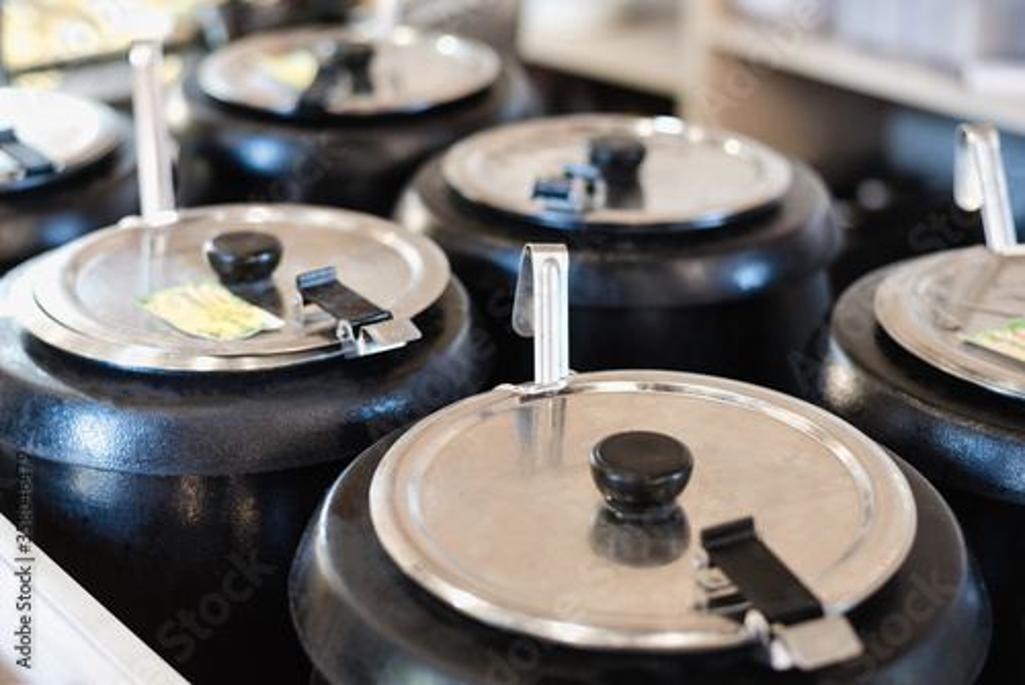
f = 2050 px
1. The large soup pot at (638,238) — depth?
4.5 feet
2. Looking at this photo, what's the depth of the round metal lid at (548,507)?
3.5 feet
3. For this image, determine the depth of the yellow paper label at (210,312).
4.1 feet
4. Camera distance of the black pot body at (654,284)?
4.5 feet
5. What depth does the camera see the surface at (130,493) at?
3.9 feet
